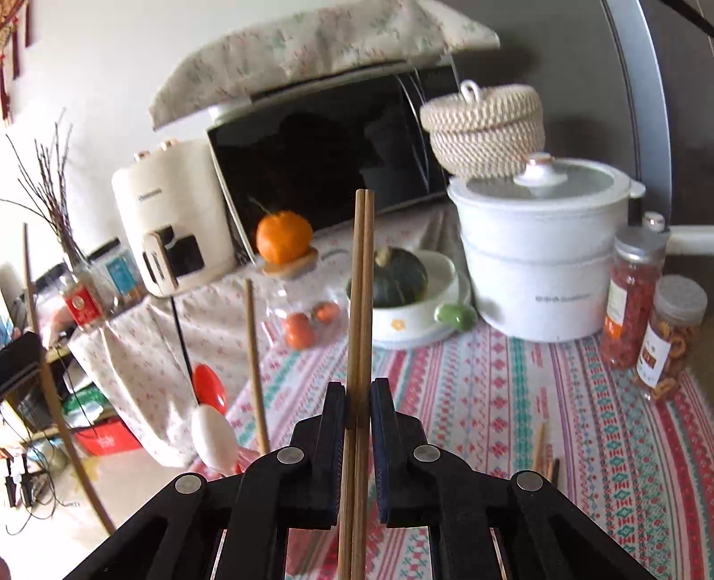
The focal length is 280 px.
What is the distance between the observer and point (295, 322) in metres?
0.50

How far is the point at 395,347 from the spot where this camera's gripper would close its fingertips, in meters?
0.30

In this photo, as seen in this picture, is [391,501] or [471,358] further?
[471,358]

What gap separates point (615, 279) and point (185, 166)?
0.70 metres

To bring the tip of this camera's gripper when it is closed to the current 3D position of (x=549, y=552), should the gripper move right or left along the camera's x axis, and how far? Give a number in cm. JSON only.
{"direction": "right", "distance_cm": 3.5}

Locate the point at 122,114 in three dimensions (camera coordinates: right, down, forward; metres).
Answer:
(-0.656, -0.518, 0.630)

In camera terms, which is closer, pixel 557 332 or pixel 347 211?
pixel 557 332

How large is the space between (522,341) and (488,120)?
27.3 centimetres

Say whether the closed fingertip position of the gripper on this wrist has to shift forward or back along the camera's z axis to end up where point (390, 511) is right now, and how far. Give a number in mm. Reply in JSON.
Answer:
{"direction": "back", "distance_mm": 67}

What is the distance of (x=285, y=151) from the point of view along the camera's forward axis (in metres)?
0.50

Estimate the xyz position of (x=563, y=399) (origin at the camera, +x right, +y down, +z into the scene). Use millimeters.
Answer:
(215, 104, 287)

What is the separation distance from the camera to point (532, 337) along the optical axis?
359 mm

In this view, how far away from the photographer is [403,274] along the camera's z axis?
41.4 centimetres

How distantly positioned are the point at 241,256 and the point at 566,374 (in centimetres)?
62.5

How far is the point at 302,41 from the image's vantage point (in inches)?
15.87

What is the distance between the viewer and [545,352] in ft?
1.15

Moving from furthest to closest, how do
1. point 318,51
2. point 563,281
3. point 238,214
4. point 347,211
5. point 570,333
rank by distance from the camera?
point 347,211 > point 238,214 > point 318,51 > point 570,333 > point 563,281

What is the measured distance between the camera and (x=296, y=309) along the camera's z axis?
50.0 centimetres

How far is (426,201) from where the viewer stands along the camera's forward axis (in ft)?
2.12

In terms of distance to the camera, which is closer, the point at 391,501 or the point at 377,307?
the point at 391,501

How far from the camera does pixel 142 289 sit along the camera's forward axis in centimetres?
64.1

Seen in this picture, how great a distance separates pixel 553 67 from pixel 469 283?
48.5cm

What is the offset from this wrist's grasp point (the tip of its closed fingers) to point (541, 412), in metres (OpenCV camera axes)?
(0.186, 0.078, 0.156)

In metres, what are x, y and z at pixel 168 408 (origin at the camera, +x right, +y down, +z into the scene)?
(-0.439, 0.250, 0.639)

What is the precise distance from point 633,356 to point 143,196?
2.644ft

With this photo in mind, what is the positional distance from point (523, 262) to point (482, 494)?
0.30m

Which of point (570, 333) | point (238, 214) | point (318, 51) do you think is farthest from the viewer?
point (238, 214)
